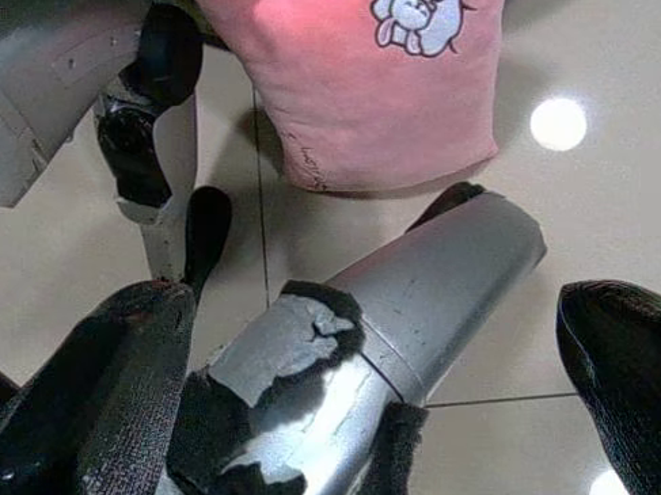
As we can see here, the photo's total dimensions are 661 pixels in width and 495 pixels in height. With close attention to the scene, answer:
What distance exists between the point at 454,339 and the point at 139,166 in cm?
37.9

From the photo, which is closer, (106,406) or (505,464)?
(106,406)

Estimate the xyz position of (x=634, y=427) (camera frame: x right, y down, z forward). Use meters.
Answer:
(0.044, 0.026, 0.079)

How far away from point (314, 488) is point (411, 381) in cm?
5.7

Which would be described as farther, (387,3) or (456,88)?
(456,88)

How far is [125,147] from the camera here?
508 mm

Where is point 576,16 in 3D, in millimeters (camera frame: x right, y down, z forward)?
(330, -311, 737)

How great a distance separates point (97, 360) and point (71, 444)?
0.013 metres

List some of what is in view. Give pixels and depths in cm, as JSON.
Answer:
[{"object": "pillow", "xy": [379, 53], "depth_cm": 44.6}]

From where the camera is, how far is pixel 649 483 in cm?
7.7

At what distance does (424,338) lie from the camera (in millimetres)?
230

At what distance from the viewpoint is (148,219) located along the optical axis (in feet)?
1.863

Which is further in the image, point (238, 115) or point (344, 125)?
point (238, 115)

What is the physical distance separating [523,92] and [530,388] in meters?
0.378

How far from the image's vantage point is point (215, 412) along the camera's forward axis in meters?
0.193

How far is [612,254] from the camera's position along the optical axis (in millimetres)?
671

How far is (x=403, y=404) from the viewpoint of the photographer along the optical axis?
0.690 feet

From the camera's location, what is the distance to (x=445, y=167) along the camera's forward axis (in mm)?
648
